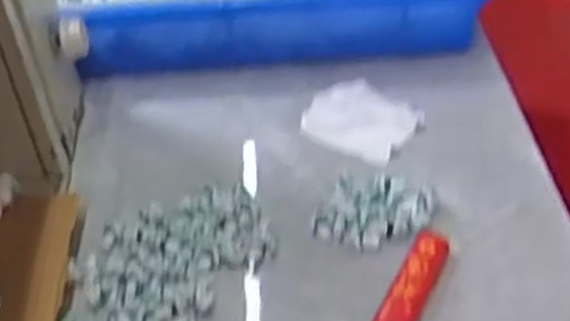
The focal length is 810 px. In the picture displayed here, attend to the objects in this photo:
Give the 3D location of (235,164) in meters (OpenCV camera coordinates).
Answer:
(-0.032, 0.002, 0.520)

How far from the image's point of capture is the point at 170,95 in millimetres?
584

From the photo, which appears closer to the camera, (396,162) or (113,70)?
(396,162)

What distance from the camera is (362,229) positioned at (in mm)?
455

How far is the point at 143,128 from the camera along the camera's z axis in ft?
1.813

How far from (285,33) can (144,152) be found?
131mm

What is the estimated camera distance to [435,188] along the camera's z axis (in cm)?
48.8

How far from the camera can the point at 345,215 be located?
463 millimetres

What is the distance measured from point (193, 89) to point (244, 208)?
14.7cm

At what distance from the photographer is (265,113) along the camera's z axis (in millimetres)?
553

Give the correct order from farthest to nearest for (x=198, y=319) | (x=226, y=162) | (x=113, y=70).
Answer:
(x=113, y=70), (x=226, y=162), (x=198, y=319)

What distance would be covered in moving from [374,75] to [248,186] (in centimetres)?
13.5

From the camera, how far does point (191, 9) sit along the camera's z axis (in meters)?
0.557

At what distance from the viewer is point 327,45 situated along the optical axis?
0.584 meters

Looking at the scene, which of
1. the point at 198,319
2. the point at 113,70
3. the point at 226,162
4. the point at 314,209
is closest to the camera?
the point at 198,319

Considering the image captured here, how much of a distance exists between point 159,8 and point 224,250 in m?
0.193

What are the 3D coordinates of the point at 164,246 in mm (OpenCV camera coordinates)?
(-68, 49, 452)

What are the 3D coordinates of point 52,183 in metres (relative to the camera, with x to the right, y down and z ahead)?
(-0.148, 0.015, 0.507)

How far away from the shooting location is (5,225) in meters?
0.469

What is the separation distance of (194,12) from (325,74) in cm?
10.3

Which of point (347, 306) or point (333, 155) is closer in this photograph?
point (347, 306)

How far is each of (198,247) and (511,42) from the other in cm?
75.5

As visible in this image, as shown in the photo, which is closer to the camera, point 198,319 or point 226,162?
point 198,319
